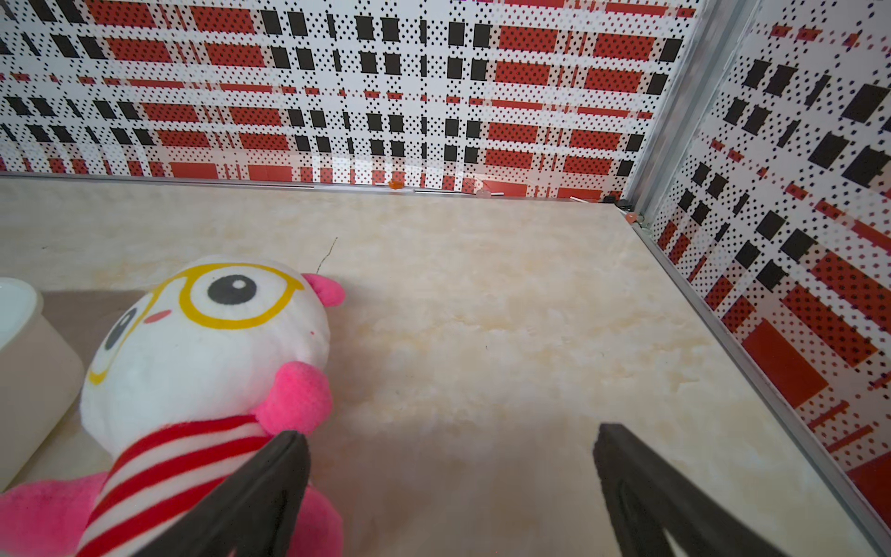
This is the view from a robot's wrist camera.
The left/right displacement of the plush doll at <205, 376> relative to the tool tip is 109 millimeters to the left.
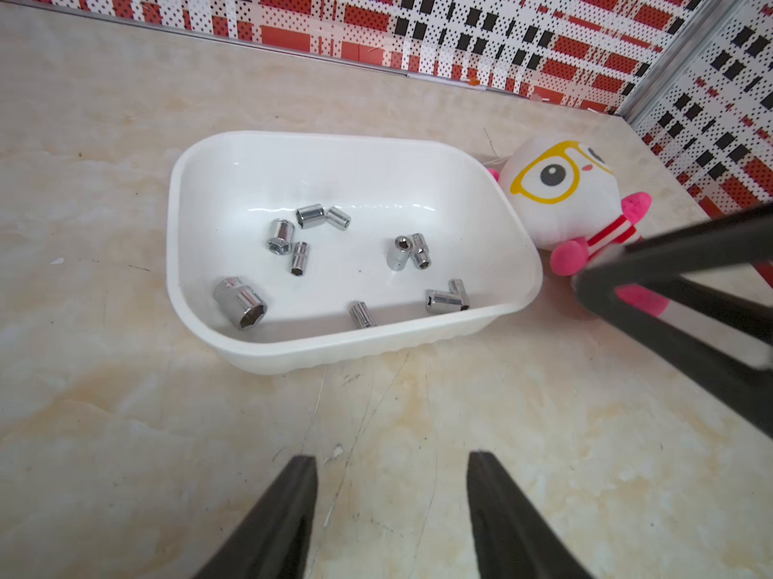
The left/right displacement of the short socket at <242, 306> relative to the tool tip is 96 millimeters to the left.
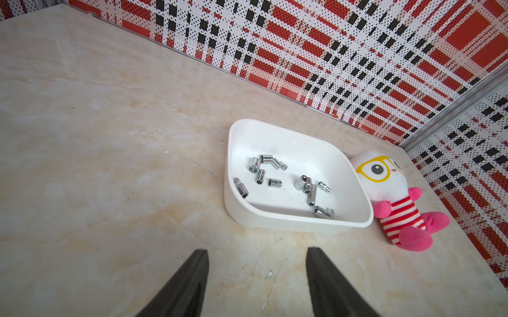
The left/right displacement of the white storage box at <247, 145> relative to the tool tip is 16 millimeters to the left.
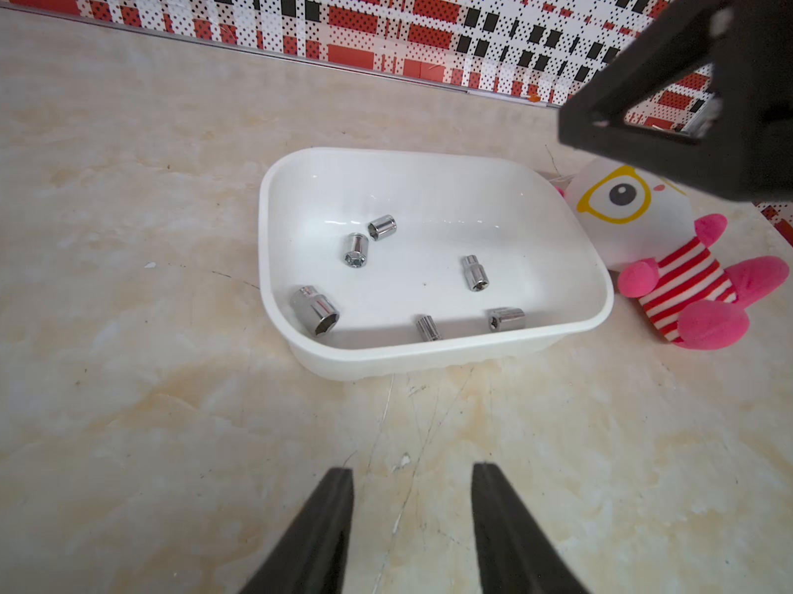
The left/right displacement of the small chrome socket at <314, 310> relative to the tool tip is 65 millimeters to the left.
